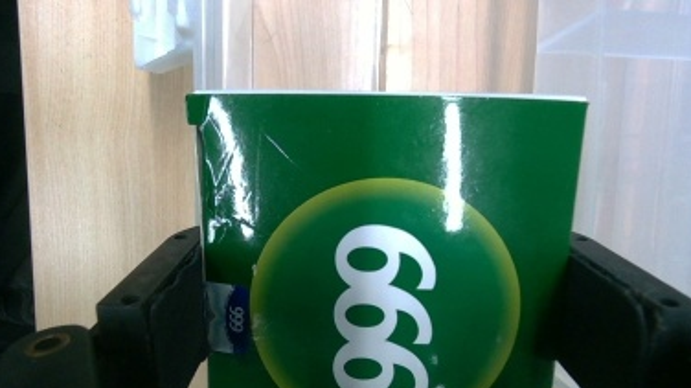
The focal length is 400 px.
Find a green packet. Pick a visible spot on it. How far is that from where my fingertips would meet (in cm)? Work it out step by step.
Where the fingertips would meet: pixel (369, 243), depth ≈ 11.2 cm
Green packet: pixel (388, 199), depth ≈ 7.6 cm
Ahead = object depth - fingertip depth = 7.6 - 11.2 = -3.6 cm
Right of the fingertips ≈ 0.1 cm
Down from the fingertips ≈ -1.0 cm
Distance = √(ahead² + right² + down²) = √((-3.6)² + 0.1² + (-1.0)²) = 3.7 cm
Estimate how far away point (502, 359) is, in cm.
8.1
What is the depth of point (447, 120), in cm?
7.3
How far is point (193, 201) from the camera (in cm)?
23.3
